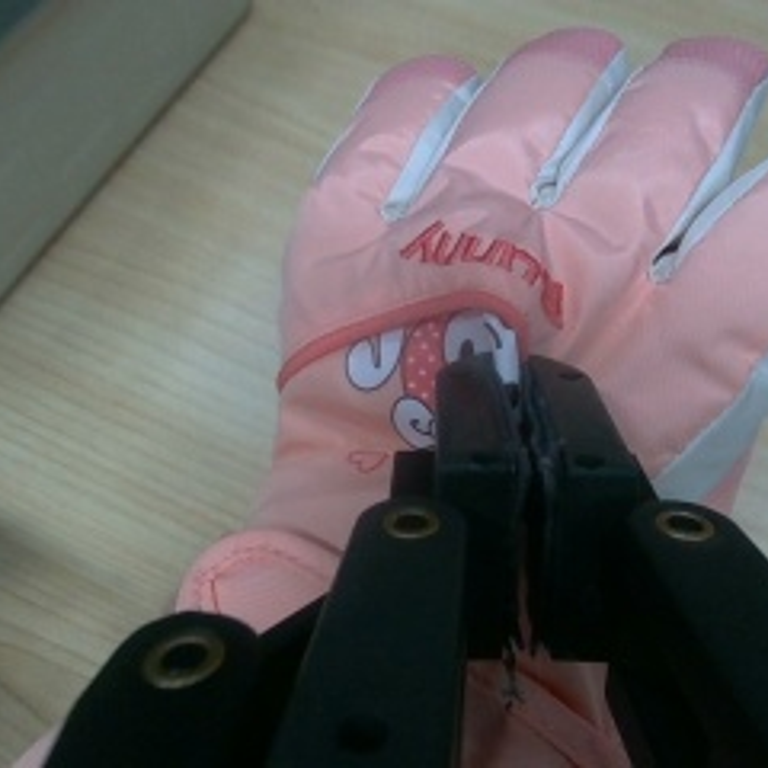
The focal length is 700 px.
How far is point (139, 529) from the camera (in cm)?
20.9
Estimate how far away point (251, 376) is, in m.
0.233
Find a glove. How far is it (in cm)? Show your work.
Position in the image: (529, 219)
Edge pixels: (284, 262), (767, 413)
Span in the image = sqrt((767 - 284)**2 + (413 - 262)**2) = 506 px
True span ~ 10.5 cm
Distance from the camera = focal length * true span / span in the image = 700 * 10.5 / 506 = 14.5 cm
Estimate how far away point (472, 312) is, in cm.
12.7
